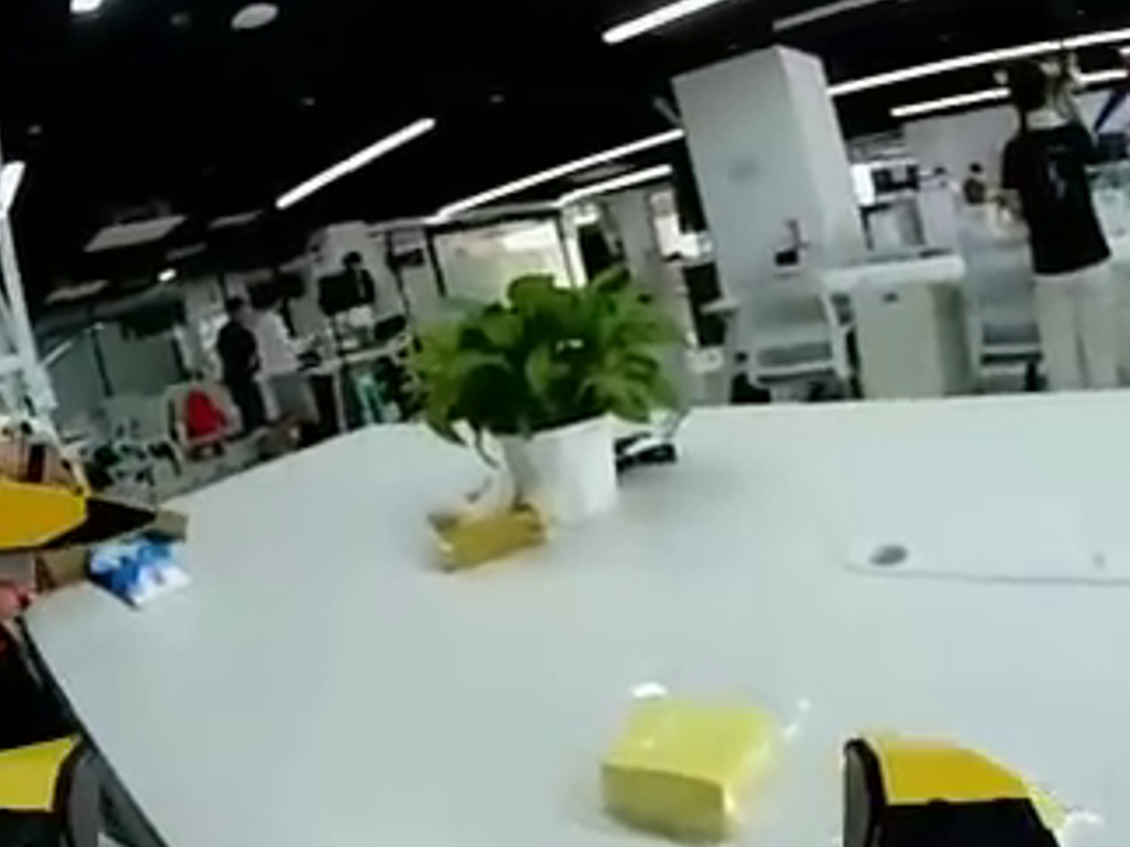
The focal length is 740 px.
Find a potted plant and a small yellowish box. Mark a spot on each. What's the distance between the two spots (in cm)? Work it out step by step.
Potted plant: pixel (551, 362), depth ≈ 88.5 cm
Small yellowish box: pixel (683, 771), depth ≈ 37.3 cm
Offset across the image ≈ 27.4 cm
Depth offset = 88.5 - 37.3 = 51.2 cm
Straight-line distance = √(offset across the image² + depth offset²) = √(27.4² + 51.2²) = 58.1 cm
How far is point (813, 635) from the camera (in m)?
0.540
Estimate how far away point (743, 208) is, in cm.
562.7
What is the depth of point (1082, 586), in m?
0.443
